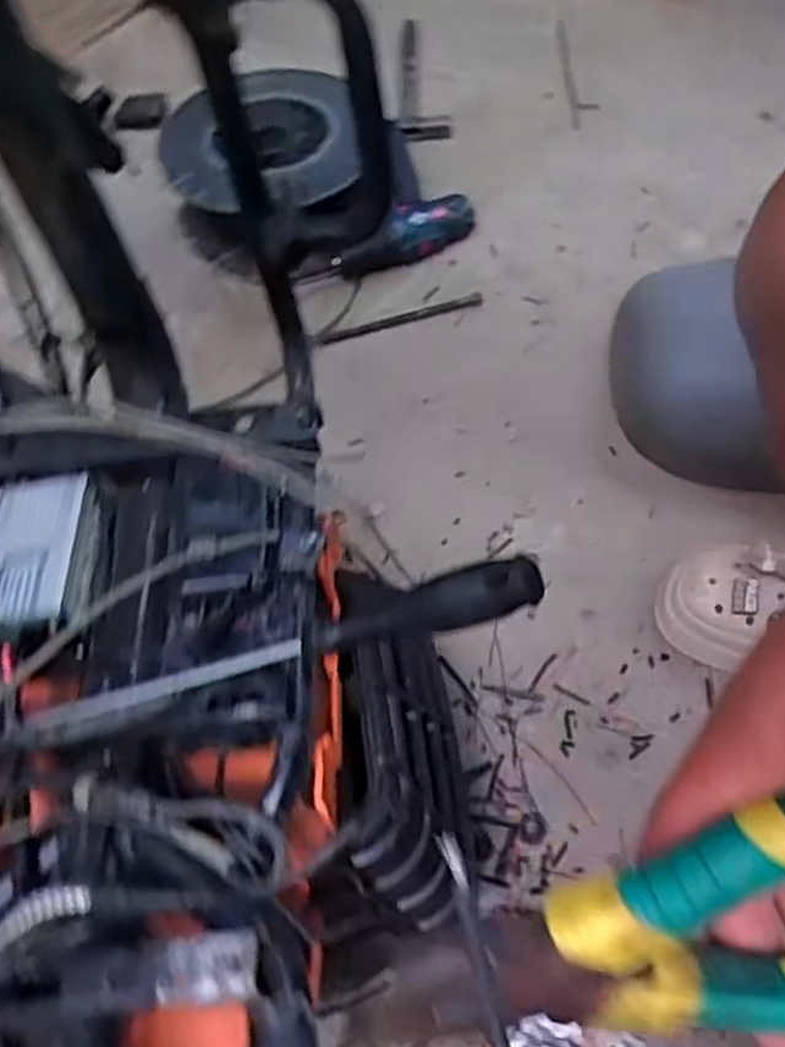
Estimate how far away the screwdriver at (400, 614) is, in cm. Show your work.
Opposite edges: (45, 736), (540, 571)
Actual size across the view ≈ 25.0 cm
Size in pixels = √((540 − 45)² + (736 − 571)²) = 522 px
Focal length ≈ 830 px
Depth = focal length × actual size ÷ size in pixels = 830 × 25.0 ÷ 522 = 39.8 cm
